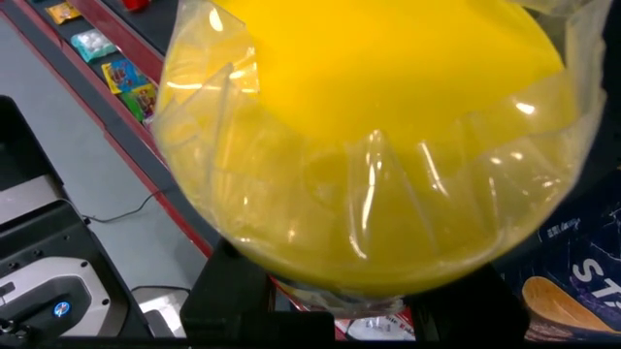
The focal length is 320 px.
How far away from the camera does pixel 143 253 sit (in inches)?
47.17

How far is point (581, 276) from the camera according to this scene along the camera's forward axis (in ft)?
0.61

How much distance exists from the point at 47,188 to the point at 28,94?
4.673 ft

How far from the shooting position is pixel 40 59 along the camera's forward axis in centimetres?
152.2

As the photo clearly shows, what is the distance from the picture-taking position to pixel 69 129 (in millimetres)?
1388

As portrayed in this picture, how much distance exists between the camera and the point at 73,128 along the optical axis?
1391mm

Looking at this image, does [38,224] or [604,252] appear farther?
[38,224]

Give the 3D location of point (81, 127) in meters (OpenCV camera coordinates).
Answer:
(-0.997, -0.214, 1.395)

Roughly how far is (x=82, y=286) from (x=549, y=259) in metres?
0.47

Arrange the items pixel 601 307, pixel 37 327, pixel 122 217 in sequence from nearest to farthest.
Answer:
pixel 601 307, pixel 37 327, pixel 122 217

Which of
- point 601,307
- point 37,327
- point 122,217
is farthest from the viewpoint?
point 122,217

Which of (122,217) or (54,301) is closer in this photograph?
(54,301)

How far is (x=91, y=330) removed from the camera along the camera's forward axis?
360 mm

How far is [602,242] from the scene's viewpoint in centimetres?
18.0

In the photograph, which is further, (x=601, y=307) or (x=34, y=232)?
(x=34, y=232)

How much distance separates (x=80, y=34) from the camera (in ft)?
3.24

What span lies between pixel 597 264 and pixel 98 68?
45.18 inches

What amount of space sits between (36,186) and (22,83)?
1480 mm

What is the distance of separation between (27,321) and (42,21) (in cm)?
111.4

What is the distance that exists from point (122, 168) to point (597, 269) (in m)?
1.48

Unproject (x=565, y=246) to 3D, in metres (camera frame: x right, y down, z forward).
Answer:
(0.157, 0.043, 0.198)

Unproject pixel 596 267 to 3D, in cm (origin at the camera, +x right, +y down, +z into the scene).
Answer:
(15.8, 5.0, 17.9)

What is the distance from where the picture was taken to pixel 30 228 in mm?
406
